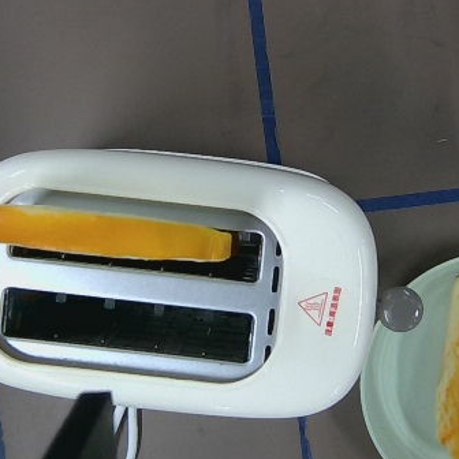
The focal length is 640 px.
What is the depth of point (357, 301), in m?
0.32
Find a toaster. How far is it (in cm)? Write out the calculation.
Pixel: (260, 332)
Edges: (150, 407), (175, 154)
Span in pixels = √((175 - 150)² + (407 - 154)²) = 254 px
Actual span ≈ 13.1 cm
Depth = focal length × actual span / span in pixels = 640 × 13.1 / 254 = 33.0 cm
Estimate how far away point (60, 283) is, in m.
0.33
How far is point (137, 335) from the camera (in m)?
0.35
